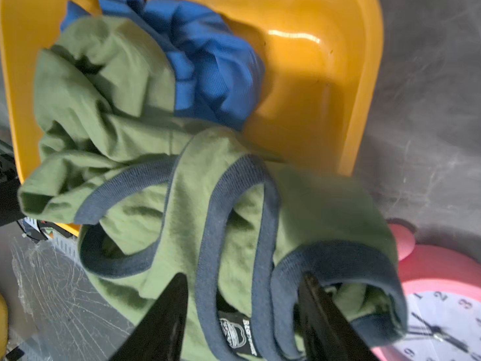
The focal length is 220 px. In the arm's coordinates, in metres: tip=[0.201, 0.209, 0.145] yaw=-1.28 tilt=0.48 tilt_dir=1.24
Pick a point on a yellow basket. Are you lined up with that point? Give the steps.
Yellow basket: at (306, 15)
Spot straight below the gripper: (260, 245)
Error right in the picture ≈ 0.007 m
Error up in the picture ≈ 0.137 m
Picture right, in the arm's axes = (cos(yaw), sin(yaw)) = (cos(-1.28), sin(-1.28)) = (0.287, -0.958)
Picture up, in the arm's axes = (-sin(yaw), cos(yaw)) = (0.958, 0.287)
Move = error right × picture right + error up × picture up = 0.007 × (0.287, -0.958) + 0.137 × (0.958, 0.287) = (0.133, 0.033) m
New position = tip + move = (0.201, 0.209) + (0.133, 0.033) = (0.334, 0.242) m
Distance to move = √(0.133² + 0.033²) = 0.137 m
Lined up (within 0.02 m)? 0.137 ≥ 0.02, so no
